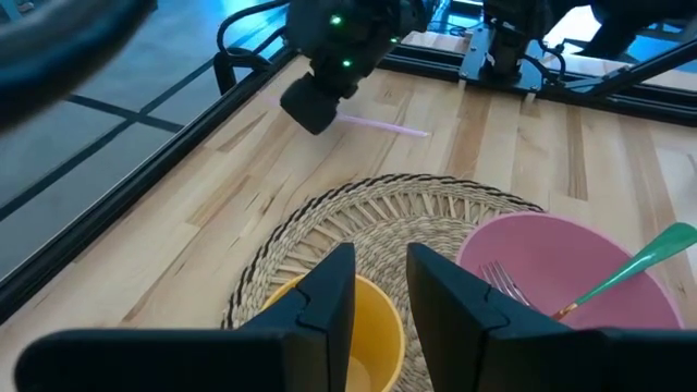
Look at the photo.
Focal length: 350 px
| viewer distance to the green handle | 0.258m. |
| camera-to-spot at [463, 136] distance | 0.501m. |
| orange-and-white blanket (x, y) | No orange-and-white blanket in this image. |
